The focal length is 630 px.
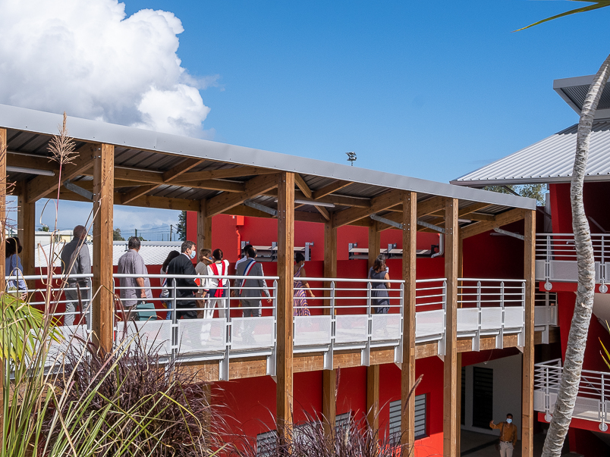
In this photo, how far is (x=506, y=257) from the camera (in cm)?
1930

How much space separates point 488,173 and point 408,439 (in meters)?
10.6

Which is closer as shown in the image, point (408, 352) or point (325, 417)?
point (325, 417)

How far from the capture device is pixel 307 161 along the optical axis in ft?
28.3

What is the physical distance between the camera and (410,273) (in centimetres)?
1057

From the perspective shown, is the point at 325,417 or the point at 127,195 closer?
the point at 325,417

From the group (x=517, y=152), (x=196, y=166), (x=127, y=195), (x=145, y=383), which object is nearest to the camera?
(x=145, y=383)

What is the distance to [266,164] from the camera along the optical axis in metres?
8.08

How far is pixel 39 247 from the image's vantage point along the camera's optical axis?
207cm

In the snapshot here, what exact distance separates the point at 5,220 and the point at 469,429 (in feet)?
70.4

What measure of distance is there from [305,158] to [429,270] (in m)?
9.14

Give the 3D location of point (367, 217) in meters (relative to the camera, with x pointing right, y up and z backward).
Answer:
(1.45, 0.25, -14.48)

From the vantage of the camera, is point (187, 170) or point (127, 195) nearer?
point (187, 170)

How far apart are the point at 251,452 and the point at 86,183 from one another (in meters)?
5.91

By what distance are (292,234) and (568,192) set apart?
10.6m

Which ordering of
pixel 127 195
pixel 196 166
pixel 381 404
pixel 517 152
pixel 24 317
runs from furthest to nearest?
pixel 517 152 → pixel 381 404 → pixel 127 195 → pixel 196 166 → pixel 24 317

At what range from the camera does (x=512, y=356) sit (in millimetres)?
20579

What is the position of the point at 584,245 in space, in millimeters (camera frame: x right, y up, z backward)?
(1687, -105, -3795)

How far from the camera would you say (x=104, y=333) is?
6447mm

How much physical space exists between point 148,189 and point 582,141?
7382 mm

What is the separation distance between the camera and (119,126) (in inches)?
259

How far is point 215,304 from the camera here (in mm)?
9827

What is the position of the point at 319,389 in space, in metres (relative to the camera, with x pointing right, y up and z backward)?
(0.31, -3.40, -13.26)
